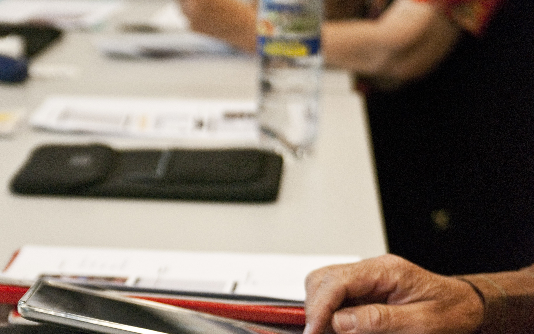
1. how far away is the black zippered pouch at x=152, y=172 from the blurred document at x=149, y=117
I'd say 16.3 cm.
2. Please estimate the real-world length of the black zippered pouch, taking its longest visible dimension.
I'd put the black zippered pouch at 27.4 cm.
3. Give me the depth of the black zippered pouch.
It's roughly 70.4 cm from the lens.
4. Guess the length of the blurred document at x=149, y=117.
Somewhere around 28.4 cm.
